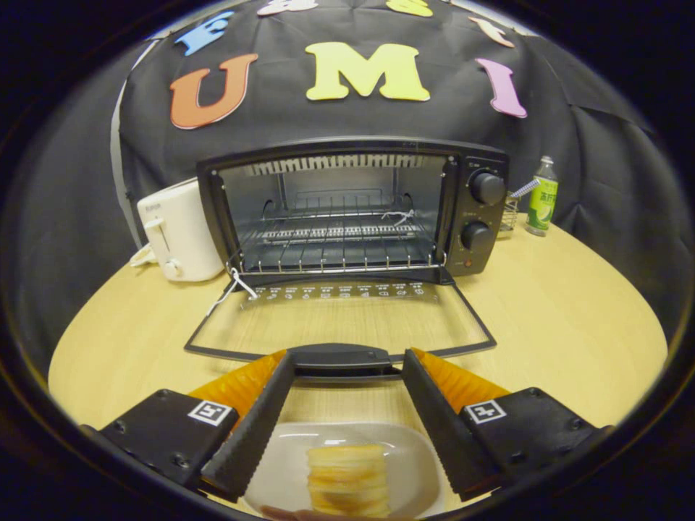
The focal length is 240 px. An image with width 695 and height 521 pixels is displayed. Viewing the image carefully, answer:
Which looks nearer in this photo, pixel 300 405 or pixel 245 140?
pixel 300 405

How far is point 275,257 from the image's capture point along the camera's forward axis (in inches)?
11.30

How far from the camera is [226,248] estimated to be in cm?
23.8

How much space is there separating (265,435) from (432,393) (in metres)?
0.08

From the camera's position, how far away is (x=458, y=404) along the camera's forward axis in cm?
7.4

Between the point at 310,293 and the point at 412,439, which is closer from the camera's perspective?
the point at 412,439

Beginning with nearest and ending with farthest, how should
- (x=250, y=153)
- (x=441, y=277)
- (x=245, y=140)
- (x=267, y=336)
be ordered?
(x=250, y=153) → (x=267, y=336) → (x=441, y=277) → (x=245, y=140)

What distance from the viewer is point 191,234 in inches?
10.00

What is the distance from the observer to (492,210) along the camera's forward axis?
0.713ft

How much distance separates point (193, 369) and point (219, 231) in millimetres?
167

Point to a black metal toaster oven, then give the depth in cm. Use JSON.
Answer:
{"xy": [351, 210], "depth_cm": 41.1}

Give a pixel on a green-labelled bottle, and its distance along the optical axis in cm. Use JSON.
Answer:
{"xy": [541, 199], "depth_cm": 35.5}

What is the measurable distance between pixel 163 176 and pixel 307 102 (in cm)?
49.9

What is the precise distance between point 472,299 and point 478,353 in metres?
0.09

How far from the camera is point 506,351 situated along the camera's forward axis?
0.18 metres

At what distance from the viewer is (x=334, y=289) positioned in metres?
0.28

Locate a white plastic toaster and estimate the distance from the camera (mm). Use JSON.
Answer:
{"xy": [177, 231], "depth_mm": 245}

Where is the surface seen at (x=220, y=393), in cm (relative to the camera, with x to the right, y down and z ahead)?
(-6.0, 7.0, 8.2)

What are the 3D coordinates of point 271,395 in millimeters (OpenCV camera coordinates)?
(-38, 76, 95)

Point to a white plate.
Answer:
(413, 463)

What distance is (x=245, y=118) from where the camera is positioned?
48.8 centimetres

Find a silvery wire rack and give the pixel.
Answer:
(337,235)

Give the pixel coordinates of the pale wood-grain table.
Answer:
[561, 318]
